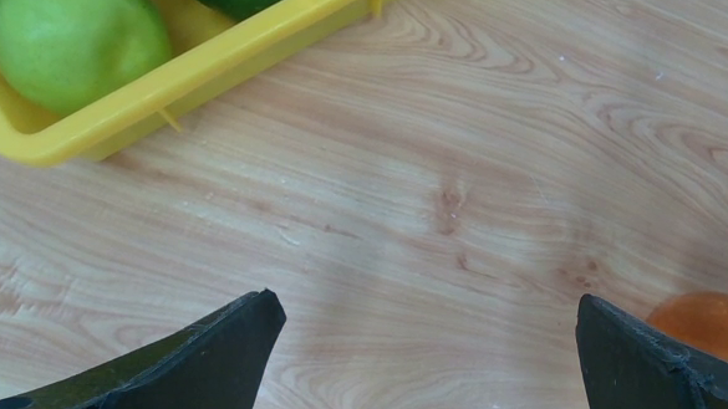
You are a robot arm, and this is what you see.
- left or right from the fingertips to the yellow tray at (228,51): Left
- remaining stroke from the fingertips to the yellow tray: 0.132 meters
